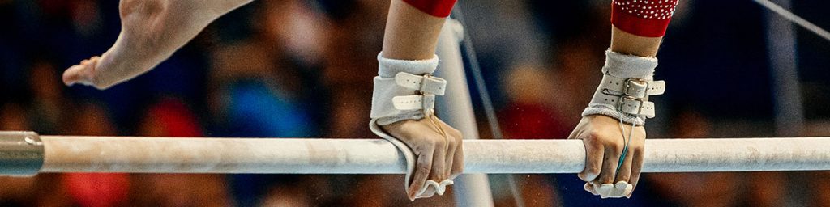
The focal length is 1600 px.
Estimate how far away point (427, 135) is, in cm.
169.7
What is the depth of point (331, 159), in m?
1.664
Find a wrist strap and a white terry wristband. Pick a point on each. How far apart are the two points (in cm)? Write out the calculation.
Wrist strap: at (627, 95), depth ≈ 185.2 cm
White terry wristband: at (626, 89), depth ≈ 184.5 cm
Gap across the image ≈ 0.7 cm
Depth gap = 185.2 − 184.5 = 0.7 cm
Distance = √(gap across the image² + depth gap²) = √(0.7² + 0.7²) = 1.0 cm
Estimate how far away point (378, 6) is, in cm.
244.1
